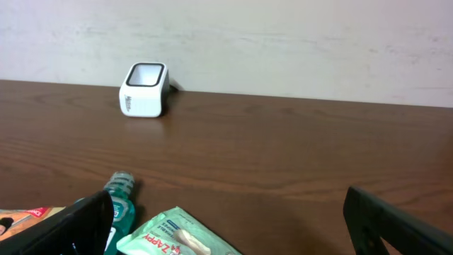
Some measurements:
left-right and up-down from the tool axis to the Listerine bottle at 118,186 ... left: 131mm / down: 113mm
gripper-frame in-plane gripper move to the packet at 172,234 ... left: 52mm / down: 120mm
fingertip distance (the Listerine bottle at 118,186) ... 230mm
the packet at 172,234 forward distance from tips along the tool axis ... 89mm
